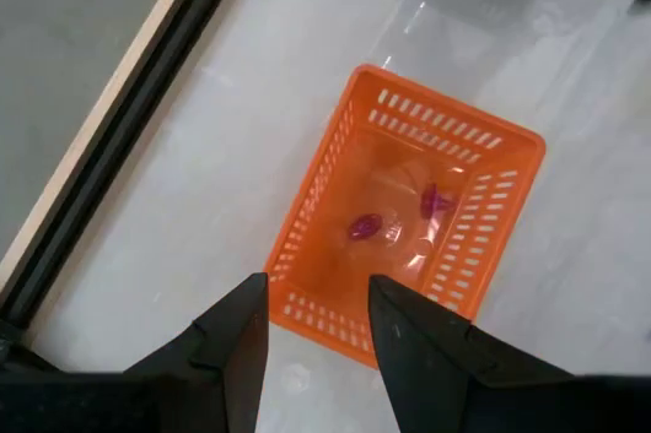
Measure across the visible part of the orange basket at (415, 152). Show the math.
Real size ~ 15.1 cm
Opposite edges: (343, 354), (452, 99)
Size in pixels = sqrt((452 - 343)**2 + (354 - 99)**2) = 277 px
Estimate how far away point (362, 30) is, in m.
0.281
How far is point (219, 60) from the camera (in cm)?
28.7
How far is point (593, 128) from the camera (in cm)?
26.7
